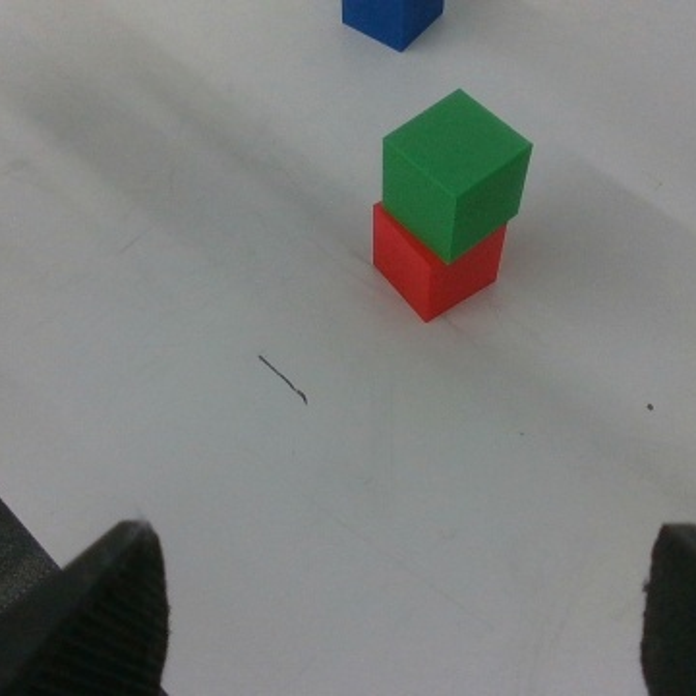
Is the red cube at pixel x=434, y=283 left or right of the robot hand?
right
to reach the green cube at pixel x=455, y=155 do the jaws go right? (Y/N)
Y
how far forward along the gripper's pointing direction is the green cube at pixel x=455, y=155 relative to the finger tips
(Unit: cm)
30.8 cm
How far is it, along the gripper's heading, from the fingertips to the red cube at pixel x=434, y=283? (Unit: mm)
331 mm
